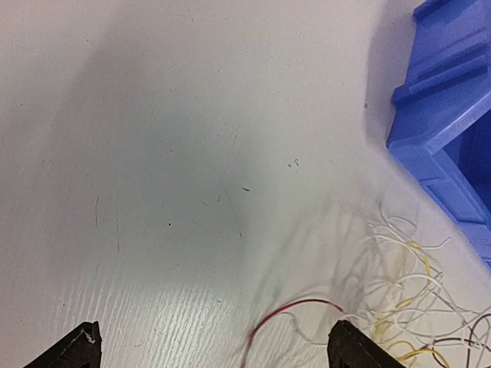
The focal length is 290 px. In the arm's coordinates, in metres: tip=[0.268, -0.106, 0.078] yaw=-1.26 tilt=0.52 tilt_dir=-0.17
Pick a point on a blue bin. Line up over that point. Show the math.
Blue bin: at (439, 138)
Going straight down, the gripper lands at: (182, 284)
Offset right in the picture ≈ 0.145 m
Offset up in the picture ≈ 0.089 m
Picture right, in the arm's axes = (cos(yaw), sin(yaw)) = (cos(-1.26), sin(-1.26)) = (0.306, -0.952)
Picture up, in the arm's axes = (-sin(yaw), cos(yaw)) = (0.952, 0.306)
Move = offset right * picture right + offset up * picture up = 0.145 * (0.306, -0.952) + 0.089 * (0.952, 0.306) = (0.129, -0.111) m
New position = tip + move = (0.268, -0.106) + (0.129, -0.111) = (0.397, -0.217) m
Distance to move = sqrt(0.129^2 + (-0.111)^2) = 0.170 m
Lined up to begin with (within 0.02 m)? 0.170 >= 0.02, so no
